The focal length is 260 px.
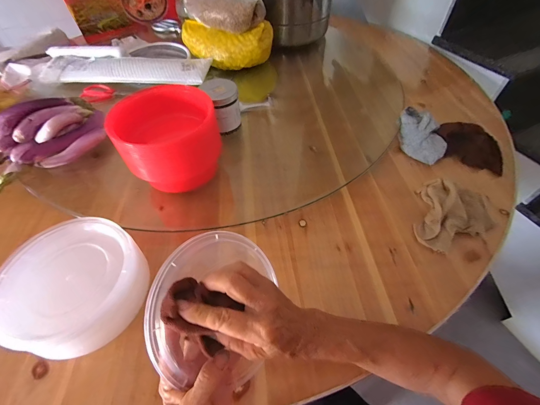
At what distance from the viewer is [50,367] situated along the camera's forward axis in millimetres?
345

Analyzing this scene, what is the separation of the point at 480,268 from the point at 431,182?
0.175 metres

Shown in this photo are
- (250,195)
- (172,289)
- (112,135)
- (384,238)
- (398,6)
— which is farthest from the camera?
(398,6)

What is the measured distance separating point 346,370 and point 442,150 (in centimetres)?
45.8

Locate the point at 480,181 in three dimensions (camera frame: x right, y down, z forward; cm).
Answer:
(41.5, -4.2, 50.9)

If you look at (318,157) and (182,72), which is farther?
(182,72)

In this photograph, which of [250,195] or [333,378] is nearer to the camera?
[333,378]

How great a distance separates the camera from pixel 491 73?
0.769 meters

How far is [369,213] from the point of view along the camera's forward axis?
490mm

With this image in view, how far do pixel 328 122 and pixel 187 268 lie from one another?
1.697ft

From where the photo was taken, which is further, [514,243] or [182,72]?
[514,243]

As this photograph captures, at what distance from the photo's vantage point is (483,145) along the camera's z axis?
0.550 meters

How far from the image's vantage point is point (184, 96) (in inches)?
17.97

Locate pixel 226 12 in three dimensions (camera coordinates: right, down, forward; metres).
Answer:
(-0.109, -0.478, 0.649)

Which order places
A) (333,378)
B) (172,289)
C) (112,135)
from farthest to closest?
1. (112,135)
2. (333,378)
3. (172,289)

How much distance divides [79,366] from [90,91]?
0.657 metres

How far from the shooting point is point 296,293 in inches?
15.52

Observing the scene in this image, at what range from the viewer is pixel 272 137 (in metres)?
0.618

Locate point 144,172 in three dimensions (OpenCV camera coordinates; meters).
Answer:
(-0.211, -0.051, 0.435)

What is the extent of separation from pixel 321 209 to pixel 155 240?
310 millimetres

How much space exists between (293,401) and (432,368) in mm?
164

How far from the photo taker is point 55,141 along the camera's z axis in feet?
1.766

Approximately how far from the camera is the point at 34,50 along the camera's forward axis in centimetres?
85.4
